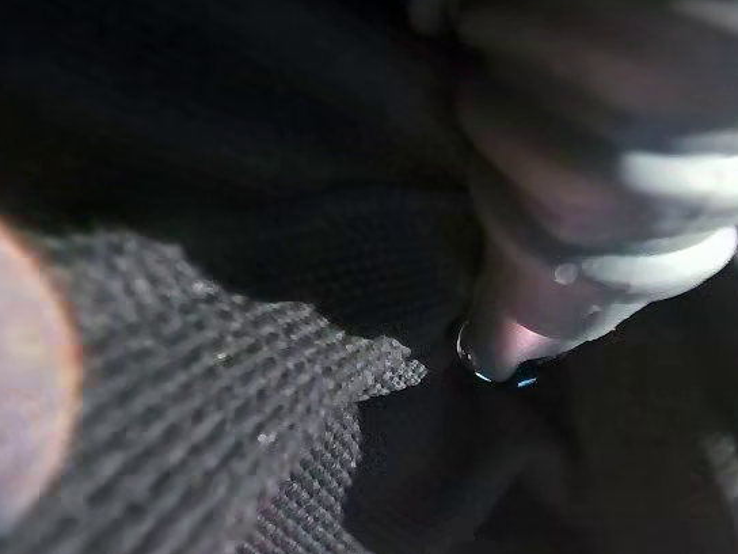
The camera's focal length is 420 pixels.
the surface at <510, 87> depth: 65 millimetres
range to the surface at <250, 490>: 62 millimetres
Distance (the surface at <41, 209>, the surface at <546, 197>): 73 millimetres
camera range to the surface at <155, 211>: 66 millimetres
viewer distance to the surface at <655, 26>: 47 millimetres
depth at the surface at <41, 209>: 60 millimetres
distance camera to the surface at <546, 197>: 69 millimetres
